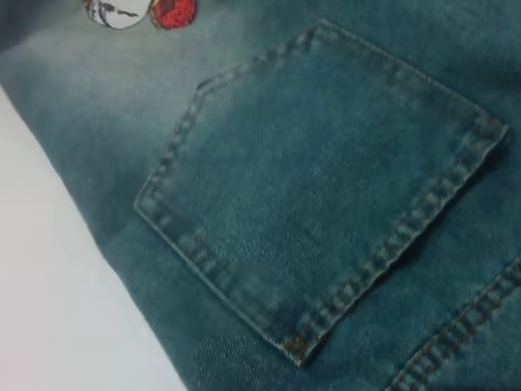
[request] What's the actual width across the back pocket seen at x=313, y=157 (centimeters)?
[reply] About 12.2 centimeters.
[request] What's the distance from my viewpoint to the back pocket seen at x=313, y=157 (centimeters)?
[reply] About 28.9 centimeters.
